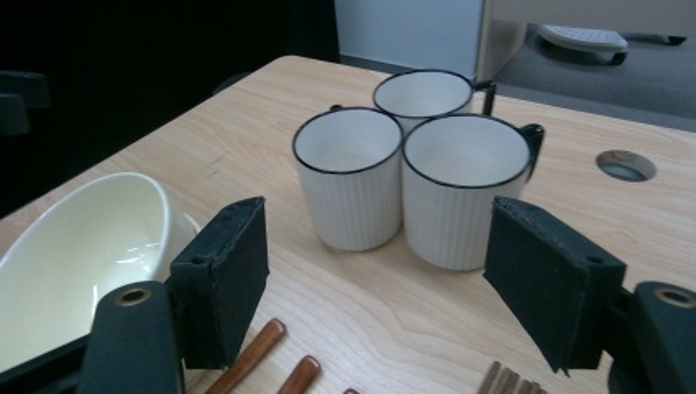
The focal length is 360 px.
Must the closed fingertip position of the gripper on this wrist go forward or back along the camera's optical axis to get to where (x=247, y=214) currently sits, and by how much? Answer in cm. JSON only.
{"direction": "back", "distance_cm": 2.5}

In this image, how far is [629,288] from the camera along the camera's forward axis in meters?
0.257

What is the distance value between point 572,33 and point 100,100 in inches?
77.10

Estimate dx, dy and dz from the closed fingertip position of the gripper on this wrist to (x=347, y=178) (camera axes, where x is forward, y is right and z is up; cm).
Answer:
(13.5, -0.8, 2.2)

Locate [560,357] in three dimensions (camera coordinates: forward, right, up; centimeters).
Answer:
(7.3, 4.4, -3.3)

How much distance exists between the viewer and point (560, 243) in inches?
2.89

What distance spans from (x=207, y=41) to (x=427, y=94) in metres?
1.328

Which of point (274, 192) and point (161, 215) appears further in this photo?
point (274, 192)

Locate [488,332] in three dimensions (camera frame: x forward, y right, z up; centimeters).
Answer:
(24.8, 9.9, -9.4)

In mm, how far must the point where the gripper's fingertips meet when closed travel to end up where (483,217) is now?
147

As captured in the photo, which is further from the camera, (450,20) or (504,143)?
(450,20)

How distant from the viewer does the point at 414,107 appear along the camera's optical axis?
13.48 inches

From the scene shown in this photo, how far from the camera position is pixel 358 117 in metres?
0.305

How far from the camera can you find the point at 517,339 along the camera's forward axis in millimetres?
242

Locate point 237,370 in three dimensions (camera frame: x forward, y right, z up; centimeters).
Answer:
(24.5, -7.6, -12.0)

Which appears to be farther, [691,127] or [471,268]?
[691,127]

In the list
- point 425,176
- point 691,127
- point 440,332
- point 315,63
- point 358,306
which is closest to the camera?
point 425,176

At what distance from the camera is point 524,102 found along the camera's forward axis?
44.7 centimetres

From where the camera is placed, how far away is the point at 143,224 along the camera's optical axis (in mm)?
253

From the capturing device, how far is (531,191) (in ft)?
1.111

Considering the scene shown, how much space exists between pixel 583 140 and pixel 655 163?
6.5 centimetres

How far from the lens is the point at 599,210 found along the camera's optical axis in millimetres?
311

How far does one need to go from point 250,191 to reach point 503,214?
0.334m

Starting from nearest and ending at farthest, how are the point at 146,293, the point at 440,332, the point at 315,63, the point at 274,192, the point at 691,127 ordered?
the point at 146,293 → the point at 440,332 → the point at 274,192 → the point at 315,63 → the point at 691,127

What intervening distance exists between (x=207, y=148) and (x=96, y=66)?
973mm

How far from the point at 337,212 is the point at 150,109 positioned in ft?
4.289

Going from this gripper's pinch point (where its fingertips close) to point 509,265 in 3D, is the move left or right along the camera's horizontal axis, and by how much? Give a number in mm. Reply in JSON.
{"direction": "right", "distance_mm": 32}
